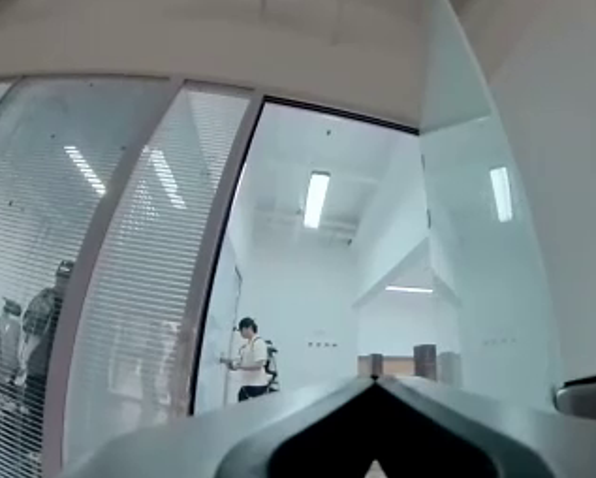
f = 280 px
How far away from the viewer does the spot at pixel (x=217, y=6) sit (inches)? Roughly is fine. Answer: ~69 in
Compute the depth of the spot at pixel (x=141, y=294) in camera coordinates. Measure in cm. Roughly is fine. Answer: ~97 cm
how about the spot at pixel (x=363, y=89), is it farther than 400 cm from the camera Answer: No
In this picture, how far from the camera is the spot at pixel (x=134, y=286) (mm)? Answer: ~976 mm
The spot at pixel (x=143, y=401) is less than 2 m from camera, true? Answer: Yes
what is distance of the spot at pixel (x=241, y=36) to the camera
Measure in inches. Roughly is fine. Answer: ~63 in
